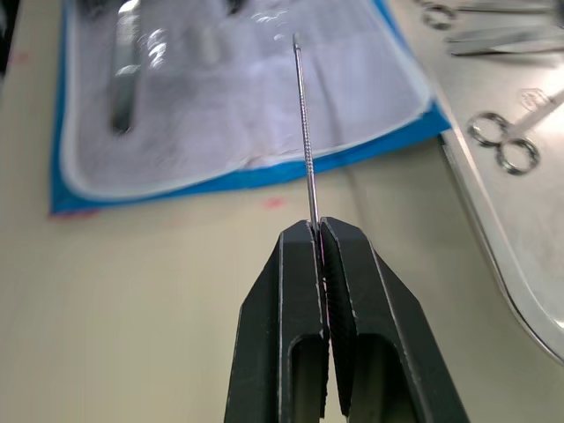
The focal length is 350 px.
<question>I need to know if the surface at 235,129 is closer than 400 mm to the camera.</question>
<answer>yes</answer>
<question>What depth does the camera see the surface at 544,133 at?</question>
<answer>223 mm</answer>
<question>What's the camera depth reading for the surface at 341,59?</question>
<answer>195 mm</answer>
